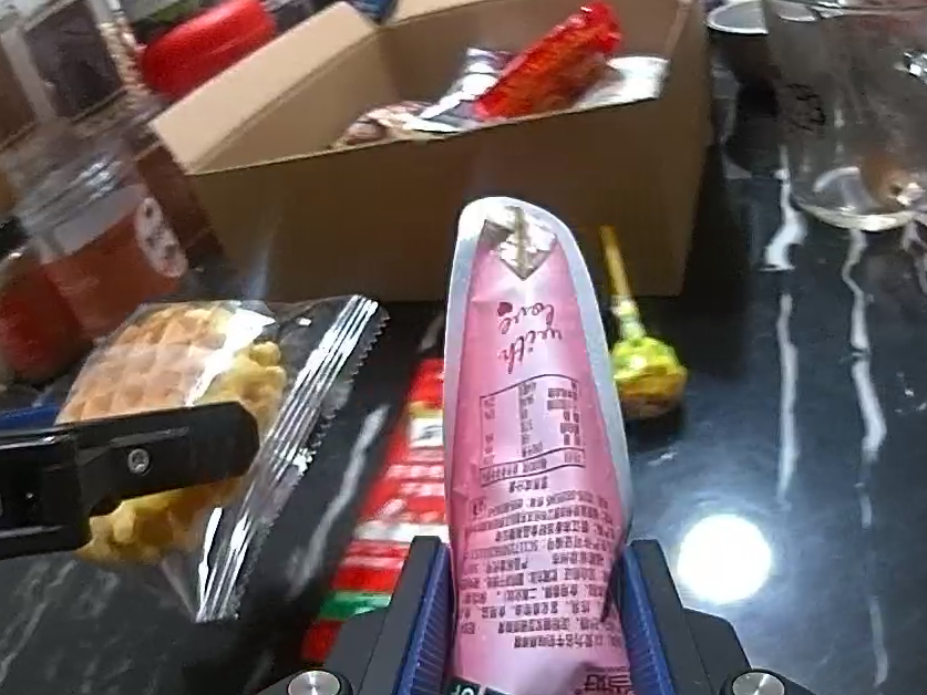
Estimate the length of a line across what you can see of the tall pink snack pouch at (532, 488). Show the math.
Actual size ≈ 3.4 cm
Edge pixels: (448, 493), (628, 483)
Size in the image = √((628 - 448)² + (493 - 483)²) = 180 px
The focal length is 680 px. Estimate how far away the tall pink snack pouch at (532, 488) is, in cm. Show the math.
Distance from the camera = focal length · actual size / size in the image = 680 · 3.4 / 180 = 12.8 cm
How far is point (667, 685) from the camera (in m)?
0.076
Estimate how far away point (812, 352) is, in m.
0.238
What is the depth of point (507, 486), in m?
0.122
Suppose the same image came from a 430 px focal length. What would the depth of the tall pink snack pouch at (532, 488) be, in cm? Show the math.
Distance from the camera = focal length · actual size / size in the image = 430 · 3.4 / 180 = 8.1 cm
